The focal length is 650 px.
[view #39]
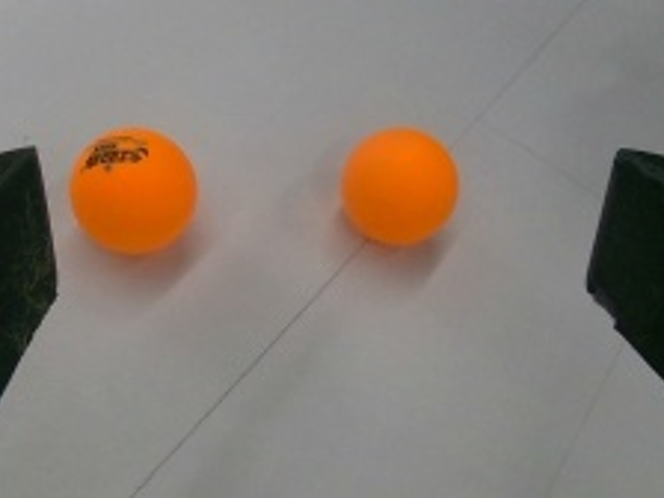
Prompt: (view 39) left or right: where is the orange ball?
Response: Left

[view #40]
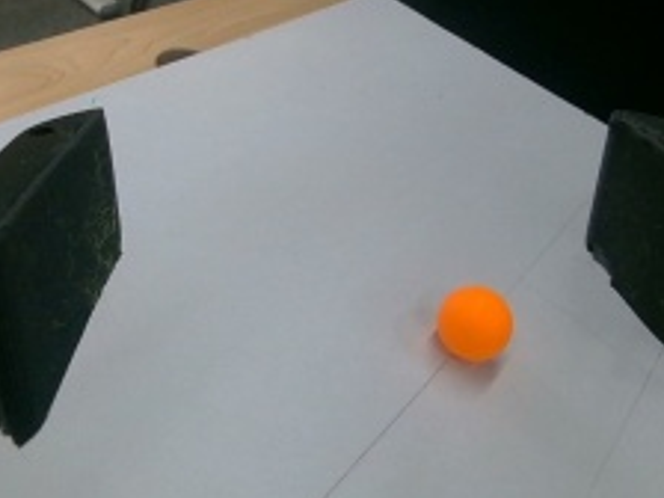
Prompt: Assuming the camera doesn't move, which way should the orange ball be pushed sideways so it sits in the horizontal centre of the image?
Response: Left

